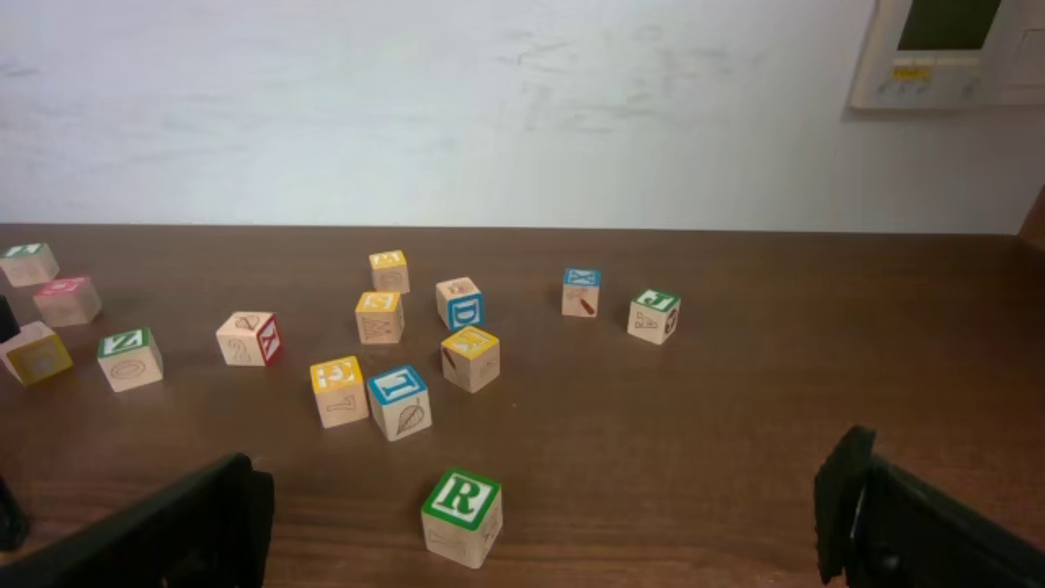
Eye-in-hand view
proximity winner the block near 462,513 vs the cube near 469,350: the block
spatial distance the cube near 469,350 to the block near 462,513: 5 inches
